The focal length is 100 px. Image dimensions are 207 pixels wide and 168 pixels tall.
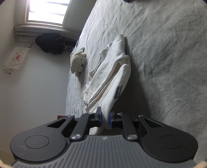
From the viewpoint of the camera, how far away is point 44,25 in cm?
193.3

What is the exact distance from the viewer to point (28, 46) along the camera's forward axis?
202.1 centimetres

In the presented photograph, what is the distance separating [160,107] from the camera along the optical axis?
0.143 m

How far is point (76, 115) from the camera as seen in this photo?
0.677 m

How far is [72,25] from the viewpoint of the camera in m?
2.170

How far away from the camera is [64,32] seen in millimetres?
2184

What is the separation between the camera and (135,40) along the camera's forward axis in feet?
0.740

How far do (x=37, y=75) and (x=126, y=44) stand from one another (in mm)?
2374

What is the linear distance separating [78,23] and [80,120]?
278.1 cm

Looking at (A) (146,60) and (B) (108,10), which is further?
(B) (108,10)

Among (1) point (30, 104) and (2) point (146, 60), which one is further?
(1) point (30, 104)

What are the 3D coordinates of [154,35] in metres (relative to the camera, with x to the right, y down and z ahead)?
(0.111, -0.111, 0.169)

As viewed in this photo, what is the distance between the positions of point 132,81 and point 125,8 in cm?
30.5

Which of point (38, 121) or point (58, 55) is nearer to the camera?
point (38, 121)

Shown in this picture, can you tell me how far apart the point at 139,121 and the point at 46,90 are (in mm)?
2276

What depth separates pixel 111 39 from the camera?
366mm

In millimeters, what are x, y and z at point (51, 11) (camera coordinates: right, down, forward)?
(-1451, -2052, 1756)
